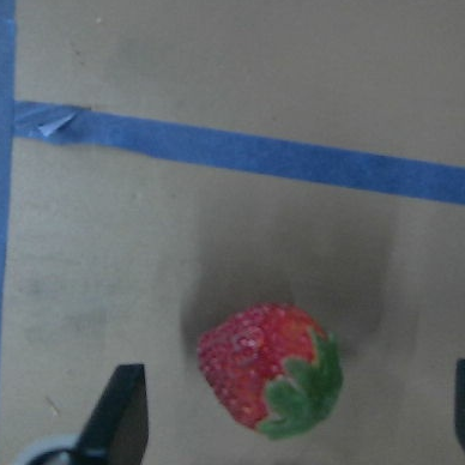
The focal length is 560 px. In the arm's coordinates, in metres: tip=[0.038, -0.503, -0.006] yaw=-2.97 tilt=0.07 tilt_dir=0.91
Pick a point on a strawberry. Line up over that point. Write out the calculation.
Strawberry: at (269, 362)
Spot straight below the gripper: (298, 379)
Gap right in the image ≈ -0.007 m
Gap up in the image ≈ 0.018 m
Image right, in the arm's axes = (cos(yaw), sin(yaw)) = (cos(-2.97), sin(-2.97)) = (-0.985, -0.171)
Image up, in the arm's axes = (-sin(yaw), cos(yaw)) = (0.171, -0.985)
Move = gap right · image right + gap up · image up = -0.007 · (-0.985, -0.171) + 0.018 · (0.171, -0.985) = (0.010, -0.017) m
Goal = tip + move = (0.038, -0.503) + (0.010, -0.017) = (0.048, -0.520) m
Distance to move = √(0.010² + (-0.017)²) = 0.01972 m
Lined up to begin with (within 0.02 m)? 0.01972 < 0.02, so yes
